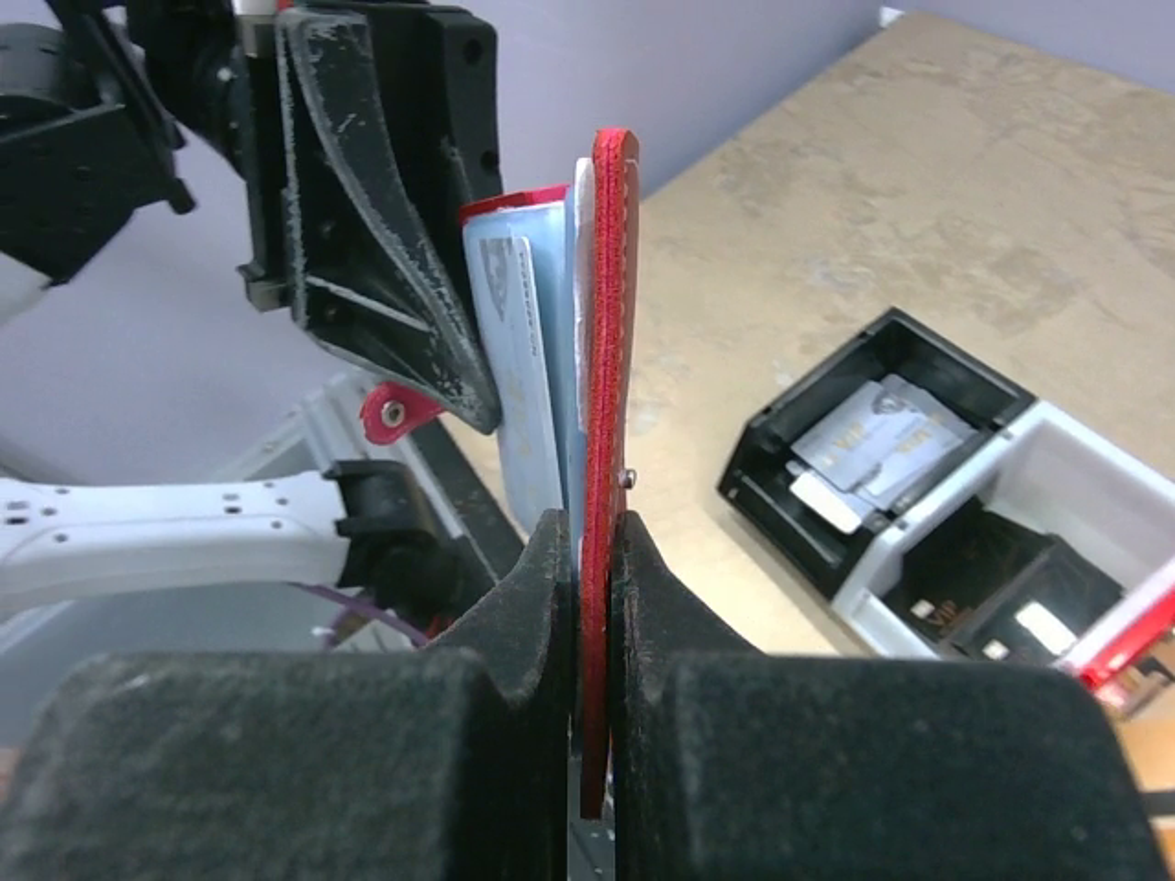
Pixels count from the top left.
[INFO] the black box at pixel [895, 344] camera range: 53 centimeters
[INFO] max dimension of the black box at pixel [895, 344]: 18 centimeters
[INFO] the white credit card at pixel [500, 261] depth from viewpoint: 18 centimeters
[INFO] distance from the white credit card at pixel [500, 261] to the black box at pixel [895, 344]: 43 centimeters
